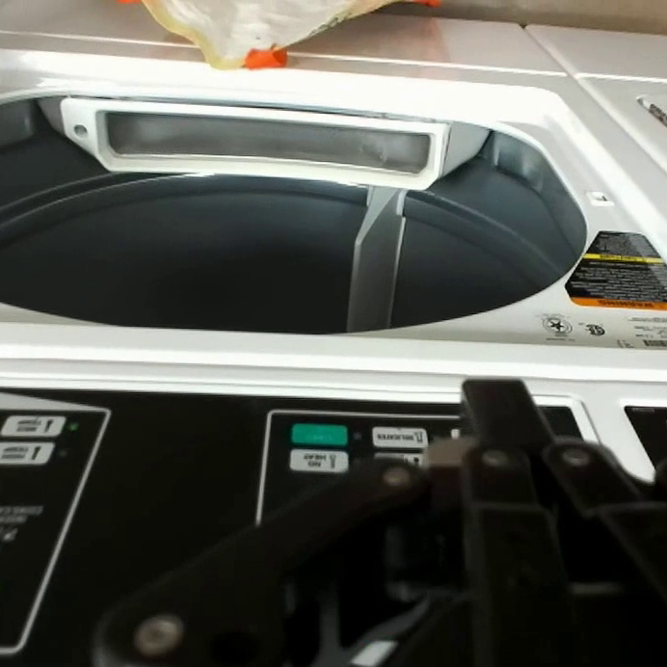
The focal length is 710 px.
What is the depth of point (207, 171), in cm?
80.2
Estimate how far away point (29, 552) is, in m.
0.24
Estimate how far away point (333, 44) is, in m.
0.85
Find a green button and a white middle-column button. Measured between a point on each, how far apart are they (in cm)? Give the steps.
Green button: pixel (319, 434), depth ≈ 30.2 cm
White middle-column button: pixel (400, 437), depth ≈ 30.5 cm
Gap across the image ≈ 3.5 cm
Depth gap = 30.5 − 30.2 = 0.3 cm
Total distance = √(gap across the image² + depth gap²) = √(3.5² + 0.3²) = 3.5 cm
